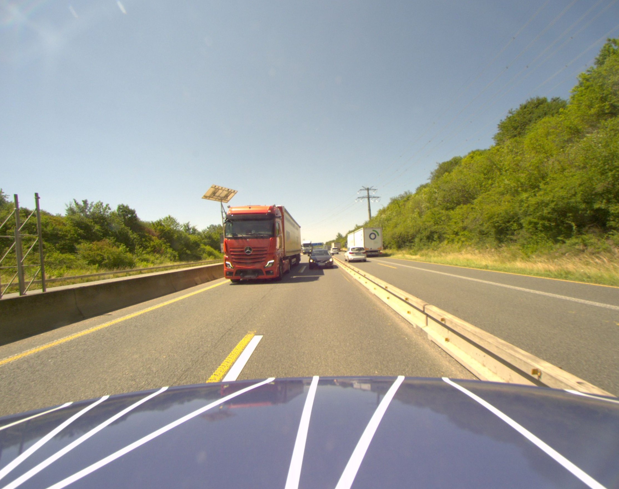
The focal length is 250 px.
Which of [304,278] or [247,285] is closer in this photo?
[247,285]

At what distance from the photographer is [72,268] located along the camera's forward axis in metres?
30.2

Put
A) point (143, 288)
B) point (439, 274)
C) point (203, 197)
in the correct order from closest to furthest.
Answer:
point (143, 288), point (439, 274), point (203, 197)

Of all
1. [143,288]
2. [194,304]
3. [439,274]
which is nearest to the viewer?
[194,304]

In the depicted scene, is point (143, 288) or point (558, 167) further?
point (558, 167)

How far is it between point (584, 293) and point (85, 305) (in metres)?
14.1

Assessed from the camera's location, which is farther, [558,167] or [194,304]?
[558,167]

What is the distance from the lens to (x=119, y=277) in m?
30.4

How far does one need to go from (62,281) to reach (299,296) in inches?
1157

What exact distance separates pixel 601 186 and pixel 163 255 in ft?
179

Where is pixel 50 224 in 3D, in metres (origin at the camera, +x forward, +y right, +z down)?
(31.90, -31.83, -2.42)

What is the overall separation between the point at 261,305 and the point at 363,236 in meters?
28.0

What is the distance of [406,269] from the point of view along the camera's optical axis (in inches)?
636

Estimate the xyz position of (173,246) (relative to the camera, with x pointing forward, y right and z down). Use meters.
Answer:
(53.14, -28.32, 0.52)

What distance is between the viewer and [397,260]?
24.8 m

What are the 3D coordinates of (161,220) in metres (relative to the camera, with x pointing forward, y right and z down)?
(53.20, -30.57, -4.80)

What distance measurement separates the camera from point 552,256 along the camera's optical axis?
12.5 metres

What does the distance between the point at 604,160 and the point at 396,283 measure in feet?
34.4

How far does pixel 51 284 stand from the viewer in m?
23.0

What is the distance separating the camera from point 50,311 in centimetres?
580

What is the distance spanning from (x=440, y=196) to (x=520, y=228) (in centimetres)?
1297

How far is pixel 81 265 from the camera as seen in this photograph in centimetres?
3118

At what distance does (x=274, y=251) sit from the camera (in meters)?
11.5
